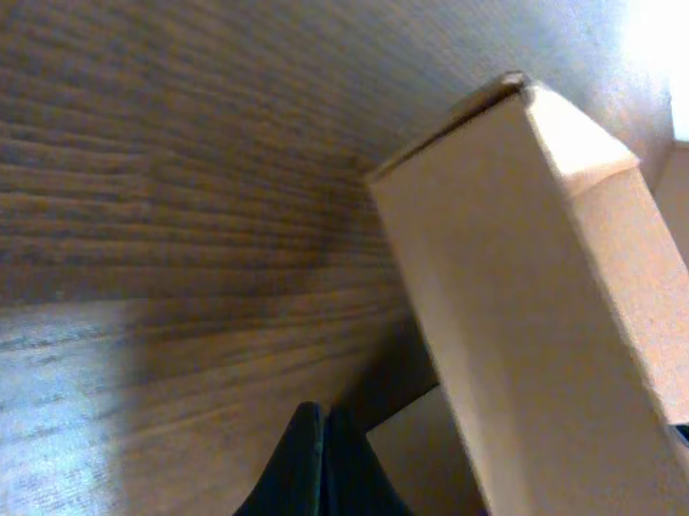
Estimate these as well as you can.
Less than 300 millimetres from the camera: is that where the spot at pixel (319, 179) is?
Yes
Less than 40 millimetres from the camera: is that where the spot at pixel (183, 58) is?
No
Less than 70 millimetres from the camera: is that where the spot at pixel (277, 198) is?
No
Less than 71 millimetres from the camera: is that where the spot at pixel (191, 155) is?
No
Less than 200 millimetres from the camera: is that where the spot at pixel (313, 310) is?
Yes
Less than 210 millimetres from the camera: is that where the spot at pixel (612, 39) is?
No
